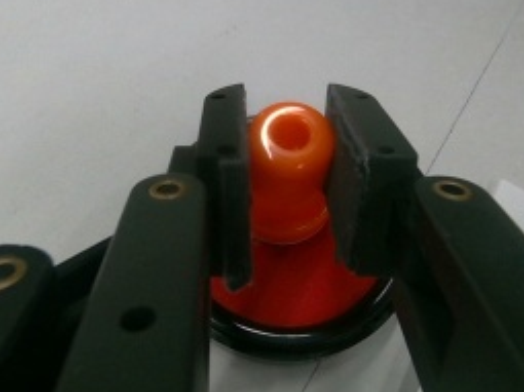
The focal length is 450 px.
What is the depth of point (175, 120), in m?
0.147
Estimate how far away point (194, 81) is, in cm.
15.6
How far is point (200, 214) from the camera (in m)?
0.070
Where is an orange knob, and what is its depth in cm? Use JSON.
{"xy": [288, 130], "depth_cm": 10.3}
